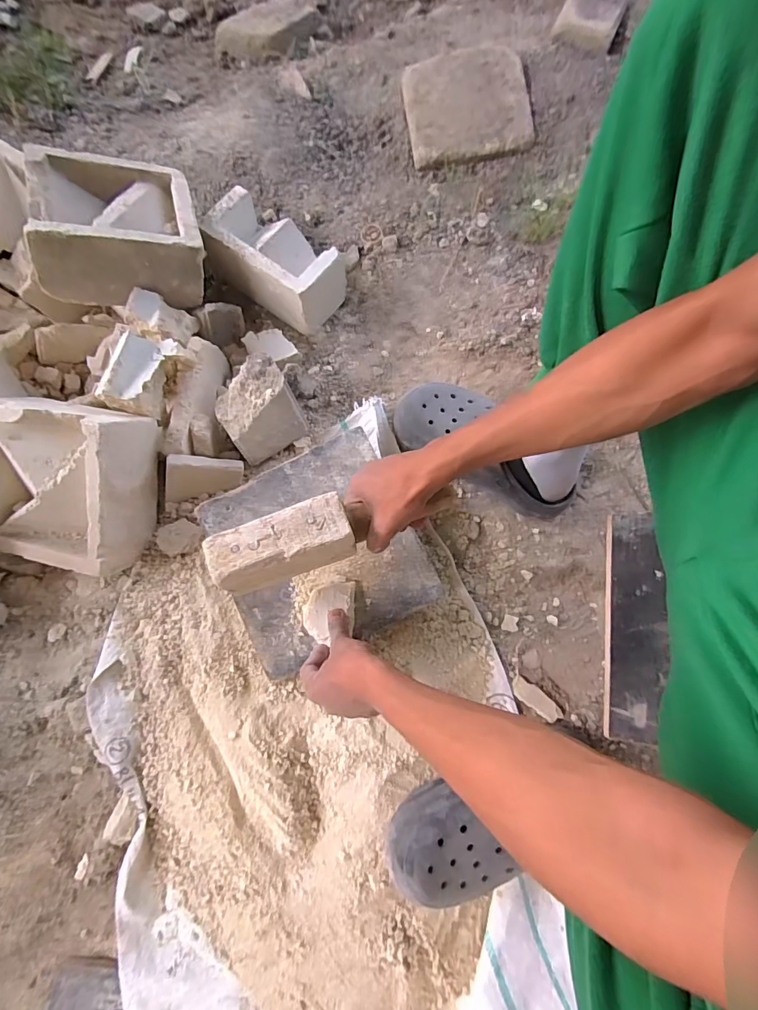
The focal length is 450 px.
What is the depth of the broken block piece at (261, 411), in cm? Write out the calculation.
Endpoints: (247, 357), (300, 439)
True size ≈ 14.1 cm
Apparent size = √((300 − 247)² + (439 − 357)²) = 98 px
Distance = focal length × true size / apparent size = 450 × 14.1 / 98 = 64.7 cm
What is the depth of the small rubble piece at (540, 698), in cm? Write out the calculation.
Endpoints: (512, 680), (561, 719)
True size ≈ 8.2 cm
Apparent size = √((561 − 512)² + (719 − 680)²) = 63 px
Distance = focal length × true size / apparent size = 450 × 8.2 / 63 = 58.6 cm
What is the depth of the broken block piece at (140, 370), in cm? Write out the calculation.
Endpoints: (146, 337), (126, 412)
True size ≈ 10.3 cm
Apparent size = √((146 − 126)² + (412 − 337)²) = 78 px
Distance = focal length × true size / apparent size = 450 × 10.3 / 78 = 59.4 cm
